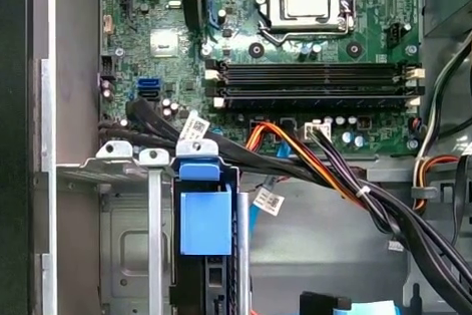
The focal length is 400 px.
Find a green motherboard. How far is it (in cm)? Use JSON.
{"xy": [149, 42], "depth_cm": 30.5}
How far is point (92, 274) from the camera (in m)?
0.29
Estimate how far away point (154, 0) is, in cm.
30.5
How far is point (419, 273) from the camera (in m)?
0.26
